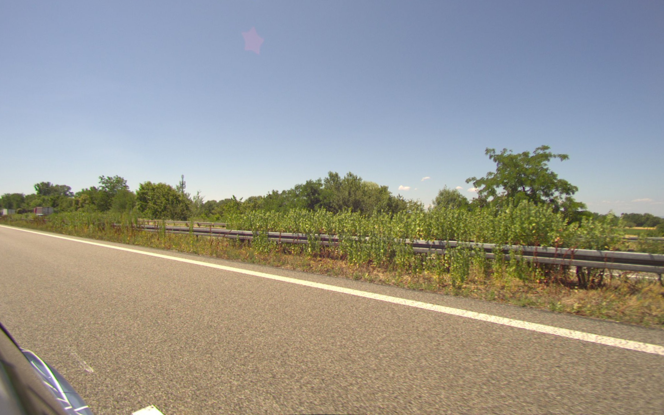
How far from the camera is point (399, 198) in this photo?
128ft

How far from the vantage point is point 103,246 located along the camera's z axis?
1548 centimetres

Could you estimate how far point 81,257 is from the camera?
11.6 m

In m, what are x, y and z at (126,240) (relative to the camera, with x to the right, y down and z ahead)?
(-9.73, 1.62, 16.78)

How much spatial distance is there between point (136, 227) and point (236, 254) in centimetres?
1091

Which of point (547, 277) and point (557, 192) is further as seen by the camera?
point (557, 192)

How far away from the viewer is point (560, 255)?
20.7ft

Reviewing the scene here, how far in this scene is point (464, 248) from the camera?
731 centimetres

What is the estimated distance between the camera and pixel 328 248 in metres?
10.2

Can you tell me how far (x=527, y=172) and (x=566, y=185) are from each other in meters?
3.37

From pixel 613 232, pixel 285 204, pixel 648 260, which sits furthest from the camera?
pixel 285 204

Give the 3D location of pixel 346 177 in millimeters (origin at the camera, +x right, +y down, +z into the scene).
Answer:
(2525, -3682, 45729)

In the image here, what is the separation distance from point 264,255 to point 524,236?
7412 mm

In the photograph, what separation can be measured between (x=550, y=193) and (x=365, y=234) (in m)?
24.6

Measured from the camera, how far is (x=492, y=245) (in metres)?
6.97

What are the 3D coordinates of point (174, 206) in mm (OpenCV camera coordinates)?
(-31738, 137, 72055)

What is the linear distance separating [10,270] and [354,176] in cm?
3962

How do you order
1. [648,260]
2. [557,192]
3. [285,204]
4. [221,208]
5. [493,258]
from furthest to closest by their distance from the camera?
1. [221,208]
2. [285,204]
3. [557,192]
4. [493,258]
5. [648,260]

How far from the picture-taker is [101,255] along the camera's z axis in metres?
12.1

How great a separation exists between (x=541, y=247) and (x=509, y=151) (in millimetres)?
26124

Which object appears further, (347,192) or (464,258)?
(347,192)

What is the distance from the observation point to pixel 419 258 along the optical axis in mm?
6983
